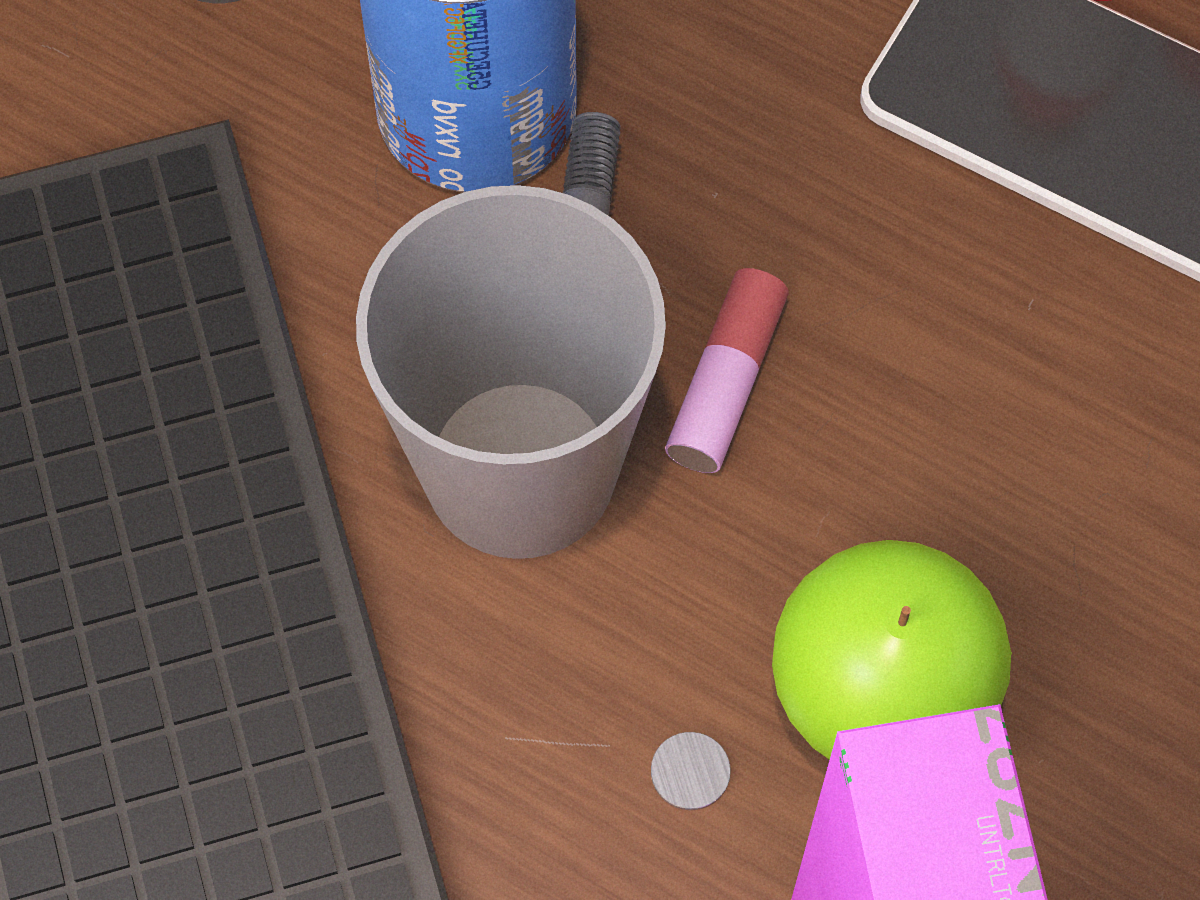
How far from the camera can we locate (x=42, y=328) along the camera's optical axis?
850 mm

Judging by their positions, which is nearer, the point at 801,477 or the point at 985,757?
the point at 985,757

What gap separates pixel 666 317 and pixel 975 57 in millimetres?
138

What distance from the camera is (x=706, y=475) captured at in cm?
84.9

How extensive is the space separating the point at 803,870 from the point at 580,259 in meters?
0.186

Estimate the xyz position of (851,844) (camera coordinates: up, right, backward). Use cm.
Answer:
(-9.4, 6.0, -64.9)

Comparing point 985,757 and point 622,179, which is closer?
point 985,757

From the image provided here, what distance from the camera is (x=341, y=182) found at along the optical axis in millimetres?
890

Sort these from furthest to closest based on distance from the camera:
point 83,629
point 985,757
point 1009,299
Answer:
point 1009,299 > point 83,629 > point 985,757

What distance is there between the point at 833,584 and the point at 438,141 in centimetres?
19.7

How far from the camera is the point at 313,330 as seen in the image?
2.850 feet

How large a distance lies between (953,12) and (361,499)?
0.846 ft

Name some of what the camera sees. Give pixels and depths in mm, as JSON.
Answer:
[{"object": "battery", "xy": [727, 370], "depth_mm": 843}, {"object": "cup", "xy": [512, 360], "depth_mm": 844}]

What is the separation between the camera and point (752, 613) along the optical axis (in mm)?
831

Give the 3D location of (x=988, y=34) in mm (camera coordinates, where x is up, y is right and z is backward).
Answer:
(138, 129, -903)

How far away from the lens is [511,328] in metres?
0.828

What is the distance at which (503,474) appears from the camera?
74.6cm

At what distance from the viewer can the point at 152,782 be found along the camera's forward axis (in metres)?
0.792
